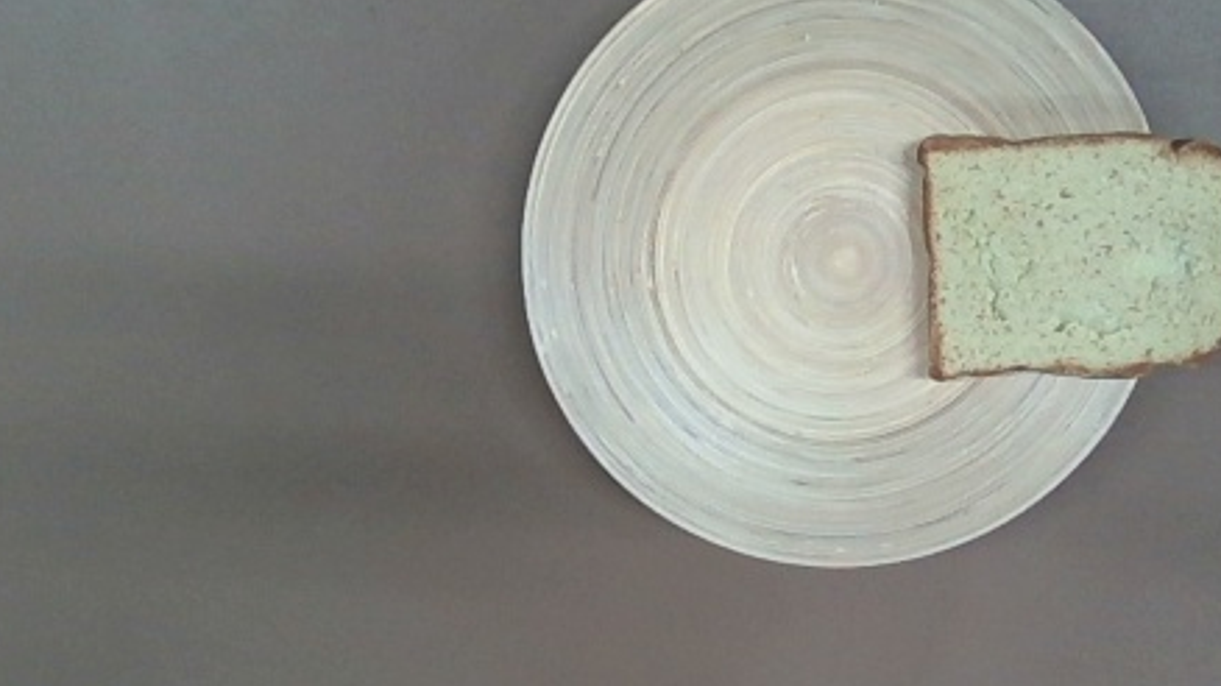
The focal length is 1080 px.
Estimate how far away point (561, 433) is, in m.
0.580
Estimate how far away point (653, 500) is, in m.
0.545
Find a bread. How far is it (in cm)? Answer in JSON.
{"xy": [1096, 252], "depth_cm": 48.9}
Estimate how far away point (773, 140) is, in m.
0.521
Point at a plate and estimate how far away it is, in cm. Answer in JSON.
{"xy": [726, 252], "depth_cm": 53.8}
